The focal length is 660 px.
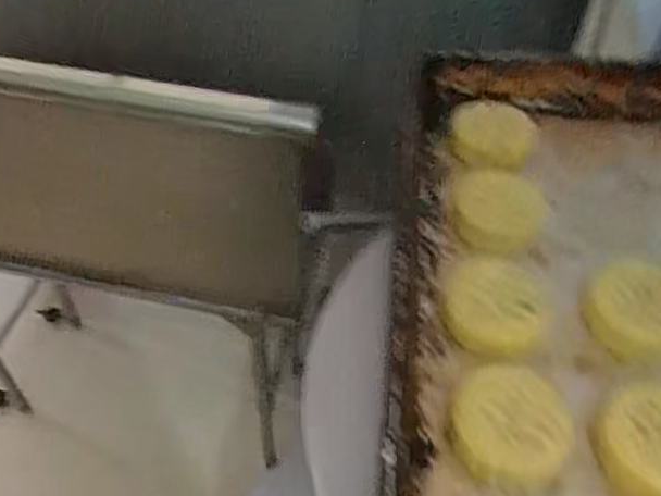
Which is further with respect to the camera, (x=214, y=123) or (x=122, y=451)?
(x=122, y=451)

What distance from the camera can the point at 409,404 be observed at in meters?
0.398

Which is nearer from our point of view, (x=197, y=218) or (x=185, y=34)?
(x=185, y=34)

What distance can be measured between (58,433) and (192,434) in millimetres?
322

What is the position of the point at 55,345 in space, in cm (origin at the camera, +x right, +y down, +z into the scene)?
(-66.4, 23.5, 159.8)

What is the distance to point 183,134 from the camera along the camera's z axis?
2.629ft

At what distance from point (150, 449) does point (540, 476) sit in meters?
1.345

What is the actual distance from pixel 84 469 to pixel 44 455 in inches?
4.17

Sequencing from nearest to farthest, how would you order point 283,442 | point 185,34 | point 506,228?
point 506,228
point 185,34
point 283,442

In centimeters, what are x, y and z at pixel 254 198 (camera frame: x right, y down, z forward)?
(-10.5, -6.9, 92.1)

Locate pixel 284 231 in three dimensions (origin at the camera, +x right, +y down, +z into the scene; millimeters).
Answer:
(-69, -25, 982)

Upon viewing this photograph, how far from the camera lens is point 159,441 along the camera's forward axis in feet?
5.080

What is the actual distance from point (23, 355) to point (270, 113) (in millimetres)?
1158

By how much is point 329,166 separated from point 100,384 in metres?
1.006

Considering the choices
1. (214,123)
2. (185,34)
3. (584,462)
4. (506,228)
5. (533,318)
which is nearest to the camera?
(584,462)

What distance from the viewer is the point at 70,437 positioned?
5.109 ft

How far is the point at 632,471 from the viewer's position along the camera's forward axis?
0.365 meters

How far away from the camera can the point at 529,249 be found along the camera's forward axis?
0.464m

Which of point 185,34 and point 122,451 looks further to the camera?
point 122,451

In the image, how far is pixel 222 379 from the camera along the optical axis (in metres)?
1.561

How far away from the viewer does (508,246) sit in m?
0.468

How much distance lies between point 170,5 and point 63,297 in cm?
110.5

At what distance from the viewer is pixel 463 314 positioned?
0.418 m
